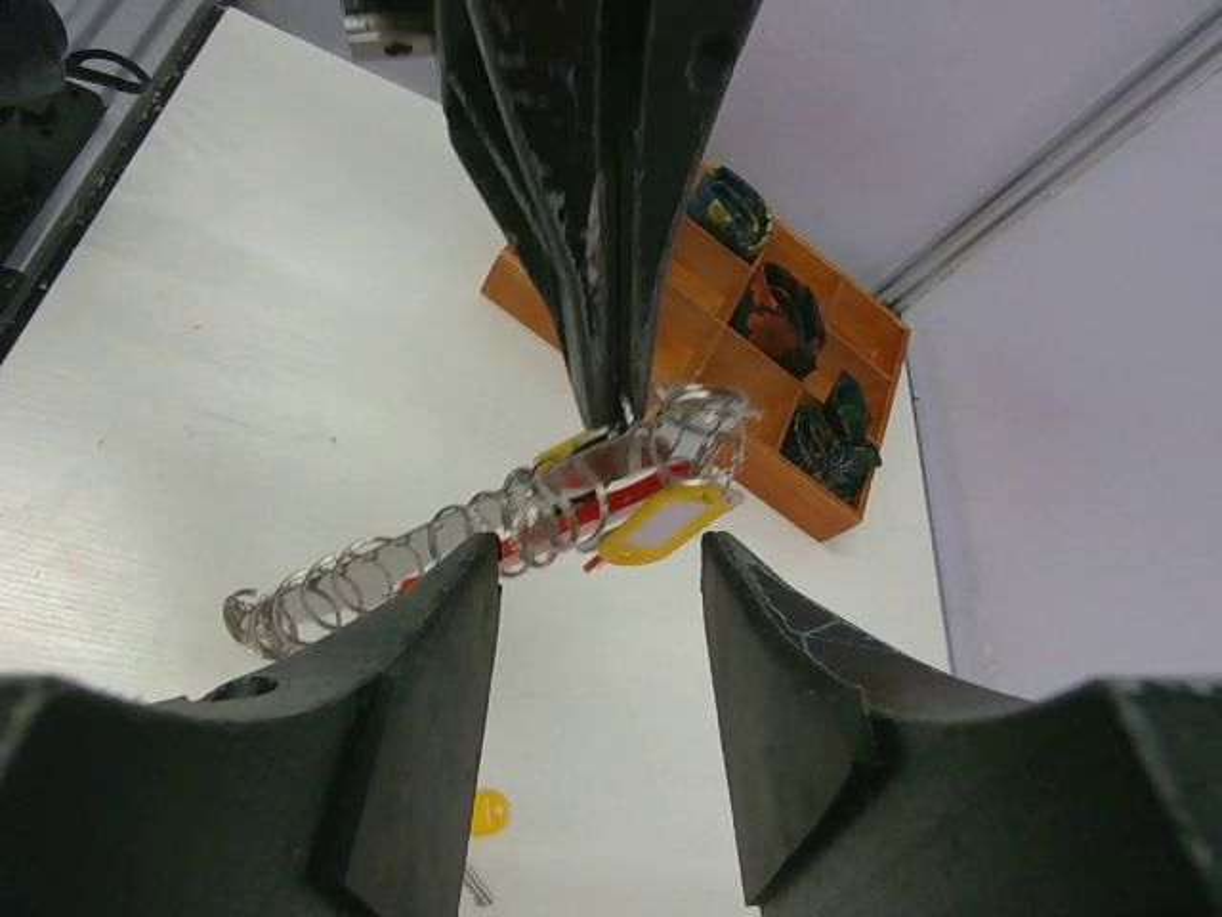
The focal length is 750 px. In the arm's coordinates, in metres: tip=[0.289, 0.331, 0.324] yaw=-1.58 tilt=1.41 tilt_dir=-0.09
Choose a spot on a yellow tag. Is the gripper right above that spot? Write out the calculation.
Yellow tag: pixel (680, 511)
Going straight down, the gripper lands at: (326, 745)
Error right in the image ≈ 0.029 m
Error up in the image ≈ 0.020 m
Image right, in the arm's axes = (cos(yaw), sin(yaw)) = (cos(-1.58), sin(-1.58)) = (-0.009, -1.000)
Image up, in the arm's axes = (-sin(yaw), cos(yaw)) = (1.000, -0.009)
Move = error right * image right + error up * image up = 0.029 * (-0.009, -1.000) + 0.020 * (1.000, -0.009) = (0.020, -0.029) m
New position = tip + move = (0.289, 0.331) + (0.020, -0.029) = (0.309, 0.302) m
Distance to move = sqrt(0.020^2 + (-0.029)^2) = 0.035 m
Lined up (within 0.02 m)? 0.035 >= 0.02, so no
